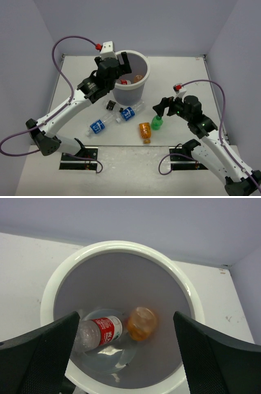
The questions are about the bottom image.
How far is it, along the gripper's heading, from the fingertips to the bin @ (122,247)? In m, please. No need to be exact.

0.18 metres.

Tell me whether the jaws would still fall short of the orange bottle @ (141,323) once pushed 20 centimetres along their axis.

Nope.

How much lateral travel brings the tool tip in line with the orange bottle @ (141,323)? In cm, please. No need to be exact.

3 centimetres to the right.

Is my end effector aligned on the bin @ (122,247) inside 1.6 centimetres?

Nope.

